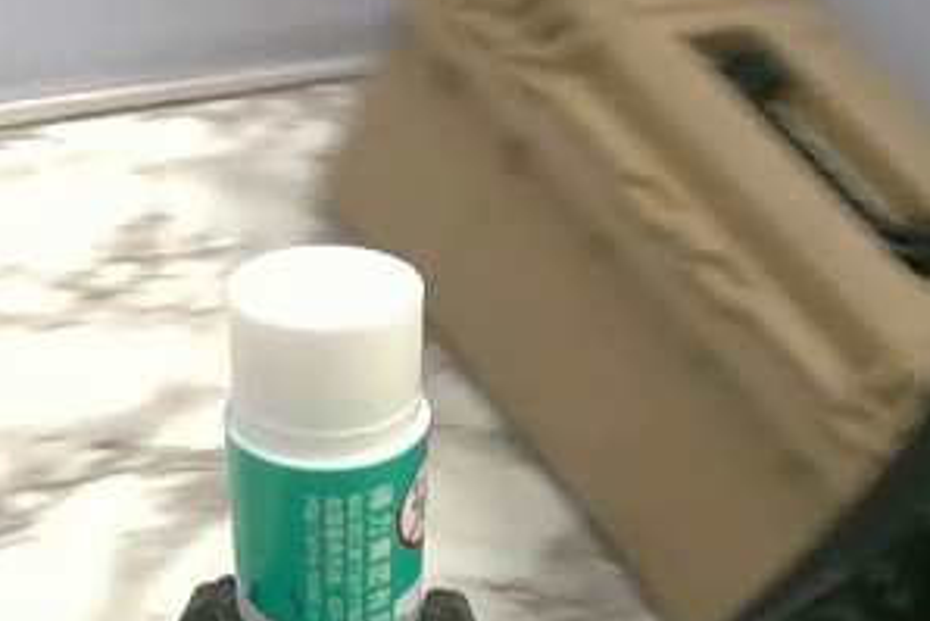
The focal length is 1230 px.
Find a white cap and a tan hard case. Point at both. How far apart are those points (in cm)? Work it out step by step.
White cap: at (323, 316), depth ≈ 10.4 cm
Tan hard case: at (656, 285), depth ≈ 56.1 cm
Offset across the image ≈ 14.2 cm
Depth offset = 56.1 - 10.4 = 45.7 cm
Distance = √(offset across the image² + depth offset²) = √(14.2² + 45.7²) = 47.9 cm
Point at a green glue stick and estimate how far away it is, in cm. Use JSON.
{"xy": [332, 416], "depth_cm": 10.7}
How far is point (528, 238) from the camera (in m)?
0.626
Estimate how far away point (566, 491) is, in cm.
68.8
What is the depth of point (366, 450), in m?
0.109
